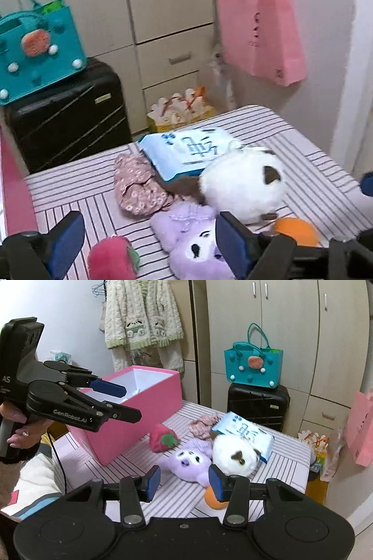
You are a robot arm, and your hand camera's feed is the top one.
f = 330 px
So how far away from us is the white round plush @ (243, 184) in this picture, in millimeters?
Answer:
300 millimeters
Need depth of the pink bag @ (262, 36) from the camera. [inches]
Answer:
35.3 inches
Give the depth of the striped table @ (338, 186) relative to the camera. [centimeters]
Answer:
34.9 centimeters
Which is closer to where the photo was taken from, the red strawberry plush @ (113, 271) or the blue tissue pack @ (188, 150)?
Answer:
the red strawberry plush
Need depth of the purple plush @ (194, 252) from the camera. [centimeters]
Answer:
27.2 centimeters
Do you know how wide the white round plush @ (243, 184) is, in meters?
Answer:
0.082 meters
